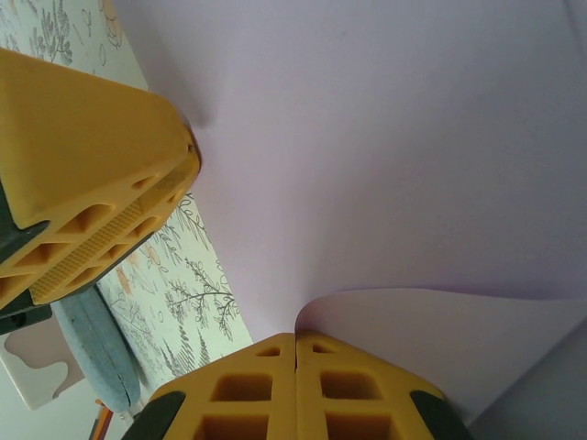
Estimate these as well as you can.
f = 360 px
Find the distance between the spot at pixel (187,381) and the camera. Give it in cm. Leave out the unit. 6.7
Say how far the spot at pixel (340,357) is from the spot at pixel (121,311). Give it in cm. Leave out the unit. 25.5
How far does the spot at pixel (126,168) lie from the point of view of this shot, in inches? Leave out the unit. 3.0
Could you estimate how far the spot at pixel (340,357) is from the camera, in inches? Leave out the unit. 3.0
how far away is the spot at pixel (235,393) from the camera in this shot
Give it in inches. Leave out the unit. 2.9
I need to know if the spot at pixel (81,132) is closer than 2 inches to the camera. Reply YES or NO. NO
